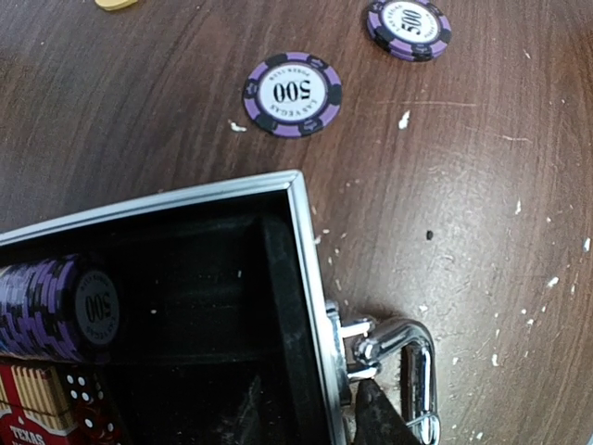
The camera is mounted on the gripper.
Input: When you look at this photo, can you tell me which of the two, the surface at column 274, row 386 or the surface at column 238, row 63, is positioned farther away from the camera that took it?
Output: surface at column 238, row 63
Input: What's the range from the camera to the surface at column 386, row 132? Report lengths in centimeters.
Output: 11.8
Input: How far apart are the surface at column 334, row 143 and the surface at column 350, row 246 in real space, point to point? Report lengths in centimeters.
Output: 4.0
Input: Compute the depth of the surface at column 263, row 307 in camera coordinates. Report lengths in centimeters.
Output: 10.5
Input: how far away is the surface at column 334, row 143 from the camera in this shot
Report lengths in centimeters.
Output: 11.8
